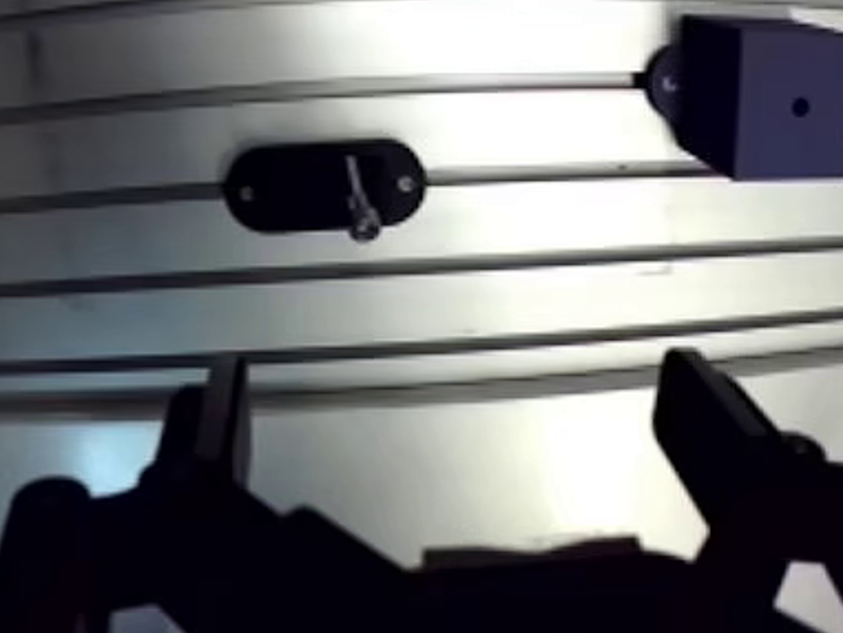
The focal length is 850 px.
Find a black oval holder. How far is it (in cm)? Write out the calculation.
Pixel: (326, 187)
Opposite edges: (222, 195), (425, 187)
Span in the image = √((425 - 222)² + (195 - 187)²) = 203 px
Real span ≈ 10.6 cm
Distance = focal length · real span / span in the image = 850 · 10.6 / 203 = 44.4 cm
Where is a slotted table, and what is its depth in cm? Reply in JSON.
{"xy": [151, 317], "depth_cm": 47.5}
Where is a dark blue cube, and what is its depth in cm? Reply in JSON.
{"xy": [768, 94], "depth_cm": 35.6}
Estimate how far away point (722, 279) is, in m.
0.468
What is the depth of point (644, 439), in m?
0.498
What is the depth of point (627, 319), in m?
0.476
